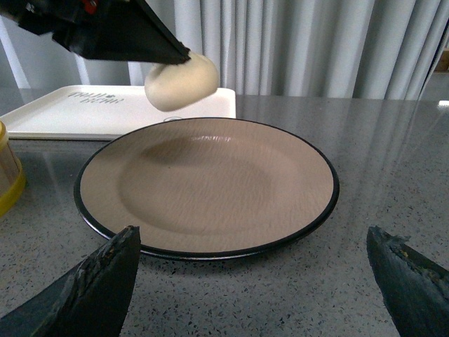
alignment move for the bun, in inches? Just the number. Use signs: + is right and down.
[-1.7, -0.7]

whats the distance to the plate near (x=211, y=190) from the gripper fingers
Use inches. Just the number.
6.6

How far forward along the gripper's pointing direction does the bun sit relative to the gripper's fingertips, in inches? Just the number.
6.2

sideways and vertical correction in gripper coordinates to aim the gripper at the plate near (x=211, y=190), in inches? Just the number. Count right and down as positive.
[-0.8, 3.1]

